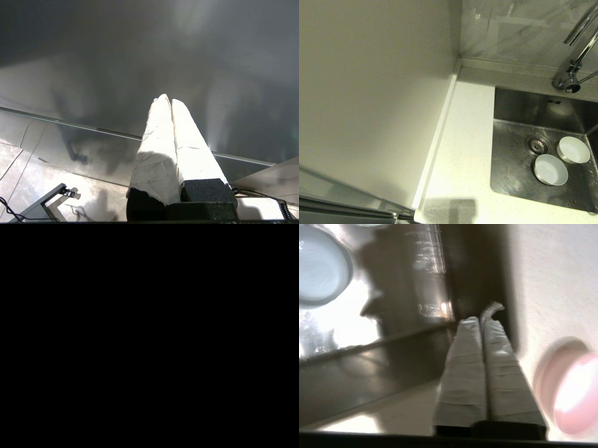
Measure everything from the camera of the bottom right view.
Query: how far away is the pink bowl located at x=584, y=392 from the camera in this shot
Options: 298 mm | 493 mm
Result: 298 mm
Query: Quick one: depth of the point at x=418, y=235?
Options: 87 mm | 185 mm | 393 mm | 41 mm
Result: 393 mm
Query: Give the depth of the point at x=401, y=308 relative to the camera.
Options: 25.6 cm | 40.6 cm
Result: 40.6 cm
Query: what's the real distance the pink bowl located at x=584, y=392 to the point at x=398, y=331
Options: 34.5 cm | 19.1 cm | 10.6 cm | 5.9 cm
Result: 34.5 cm
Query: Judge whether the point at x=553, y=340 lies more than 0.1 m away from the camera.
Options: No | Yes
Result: Yes
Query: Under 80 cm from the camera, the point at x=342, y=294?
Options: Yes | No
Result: Yes
